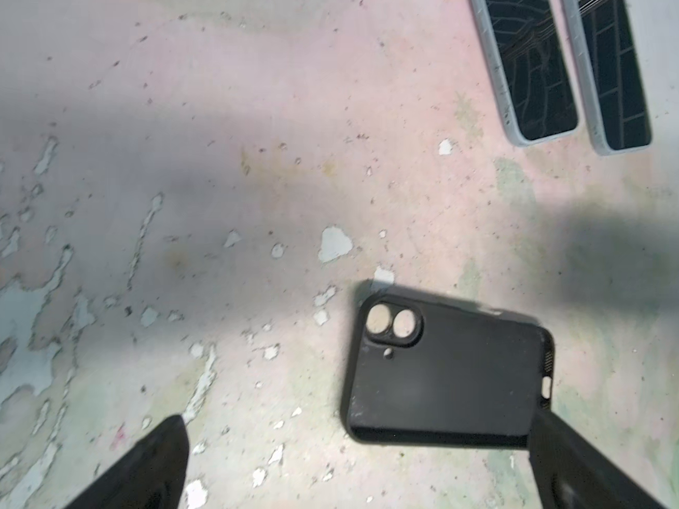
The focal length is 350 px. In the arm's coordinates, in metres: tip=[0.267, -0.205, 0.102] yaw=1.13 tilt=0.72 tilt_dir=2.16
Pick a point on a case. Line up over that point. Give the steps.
Case: pixel (448, 372)
Where the gripper would land: (277, 358)
Gap right in the image ~ 0.107 m
Gap up in the image ~ -0.017 m
Image right, in the arm's axes = (cos(yaw), sin(yaw)) = (cos(1.13), sin(1.13)) = (0.427, 0.904)
Image up, in the arm's axes = (-sin(yaw), cos(yaw)) = (-0.904, 0.427)
Move = gap right * image right + gap up * image up = 0.107 * (0.427, 0.904) + (-0.017) * (-0.904, 0.427) = (0.061, 0.089) m
New position = tip + move = (0.267, -0.205) + (0.061, 0.089) = (0.328, -0.116) m
Length of the move = sqrt(0.061**2 + 0.089**2) = 0.108 m
Lined up before moving (within 0.02 m)? 0.108 >= 0.02, so no
